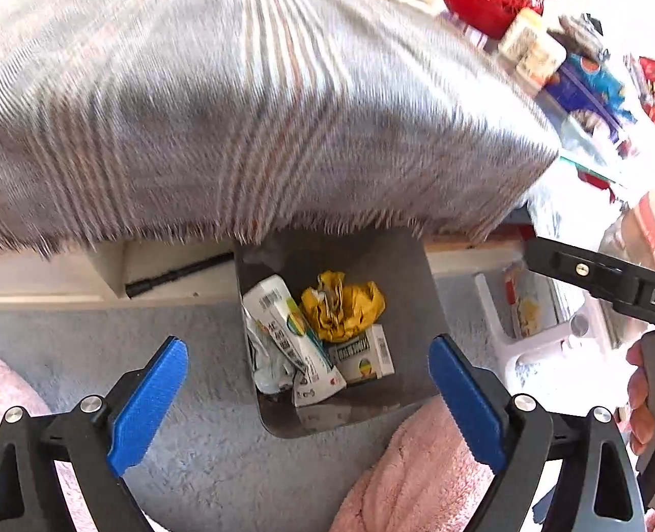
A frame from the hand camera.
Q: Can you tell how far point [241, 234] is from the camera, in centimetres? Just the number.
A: 25.0
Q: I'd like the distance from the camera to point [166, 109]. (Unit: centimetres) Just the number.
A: 12.4
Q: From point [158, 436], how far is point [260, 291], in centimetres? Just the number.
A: 26.4
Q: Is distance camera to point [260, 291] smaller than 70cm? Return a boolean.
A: true
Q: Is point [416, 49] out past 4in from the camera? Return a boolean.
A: true
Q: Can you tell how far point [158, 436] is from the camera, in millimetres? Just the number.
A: 347
